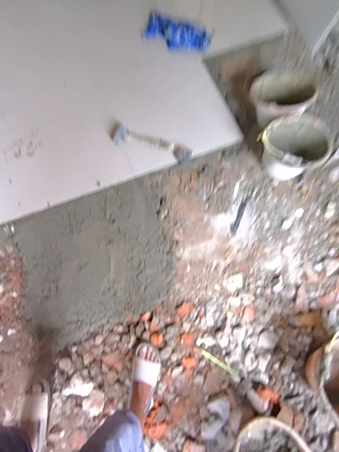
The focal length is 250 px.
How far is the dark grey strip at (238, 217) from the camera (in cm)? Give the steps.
Opposite edges: (247, 198), (231, 234)
Real size ≈ 19.3 cm
Size in pixels = sqrt((247 - 231)^2 + (234 - 198)^2) = 39 px
Depth = focal length * real size / size in pixels = 250 * 19.3 / 39 = 123.7 cm
